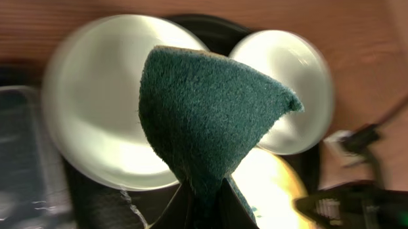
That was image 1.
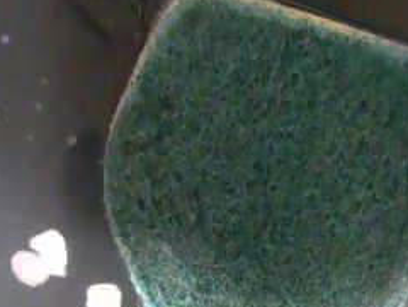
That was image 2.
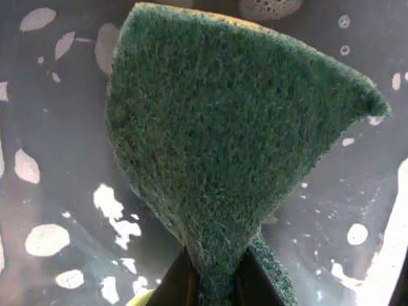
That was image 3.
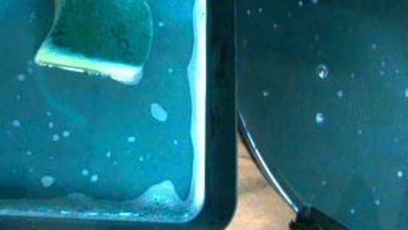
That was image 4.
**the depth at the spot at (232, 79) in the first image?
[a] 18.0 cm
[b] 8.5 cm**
b

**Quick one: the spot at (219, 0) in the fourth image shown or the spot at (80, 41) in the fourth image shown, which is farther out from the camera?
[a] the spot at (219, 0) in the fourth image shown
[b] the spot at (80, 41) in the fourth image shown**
a

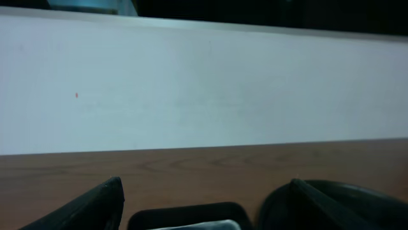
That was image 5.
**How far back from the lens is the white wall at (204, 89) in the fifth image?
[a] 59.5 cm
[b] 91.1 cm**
a

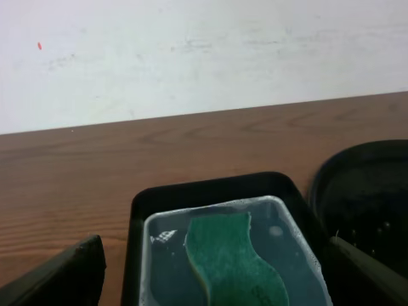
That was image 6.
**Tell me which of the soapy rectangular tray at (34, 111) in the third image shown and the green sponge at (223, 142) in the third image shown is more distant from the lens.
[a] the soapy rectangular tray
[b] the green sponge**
a

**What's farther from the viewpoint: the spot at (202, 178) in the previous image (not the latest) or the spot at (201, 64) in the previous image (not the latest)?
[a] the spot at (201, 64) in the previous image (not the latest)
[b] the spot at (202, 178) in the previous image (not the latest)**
a

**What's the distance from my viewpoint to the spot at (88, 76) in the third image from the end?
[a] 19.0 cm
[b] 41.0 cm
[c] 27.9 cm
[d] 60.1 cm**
c

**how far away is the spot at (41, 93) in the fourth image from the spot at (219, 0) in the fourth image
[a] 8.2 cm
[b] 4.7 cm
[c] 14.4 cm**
c

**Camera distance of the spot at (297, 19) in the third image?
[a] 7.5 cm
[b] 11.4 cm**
b

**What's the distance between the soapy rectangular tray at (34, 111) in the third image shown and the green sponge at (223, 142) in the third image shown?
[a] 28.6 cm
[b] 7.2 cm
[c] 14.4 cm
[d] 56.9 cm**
b

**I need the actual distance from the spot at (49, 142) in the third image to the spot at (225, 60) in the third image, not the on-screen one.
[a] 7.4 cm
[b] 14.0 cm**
a

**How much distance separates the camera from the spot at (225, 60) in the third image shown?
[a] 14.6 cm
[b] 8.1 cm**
b

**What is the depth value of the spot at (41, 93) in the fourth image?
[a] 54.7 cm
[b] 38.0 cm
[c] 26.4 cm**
c

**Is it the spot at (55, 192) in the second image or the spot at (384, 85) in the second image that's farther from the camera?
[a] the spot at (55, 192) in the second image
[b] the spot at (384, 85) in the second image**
a

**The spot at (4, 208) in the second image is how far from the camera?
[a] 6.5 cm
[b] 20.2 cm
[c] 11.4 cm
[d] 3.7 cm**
c

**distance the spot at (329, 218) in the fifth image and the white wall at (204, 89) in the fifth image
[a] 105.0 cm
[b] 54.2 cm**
b

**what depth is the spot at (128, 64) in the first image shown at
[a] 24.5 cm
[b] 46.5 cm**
a

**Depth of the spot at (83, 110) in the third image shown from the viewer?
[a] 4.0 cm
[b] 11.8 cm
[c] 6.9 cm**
b

